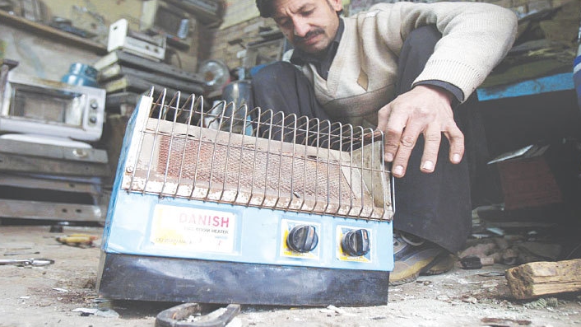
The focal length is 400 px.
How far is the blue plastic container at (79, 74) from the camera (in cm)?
413.7
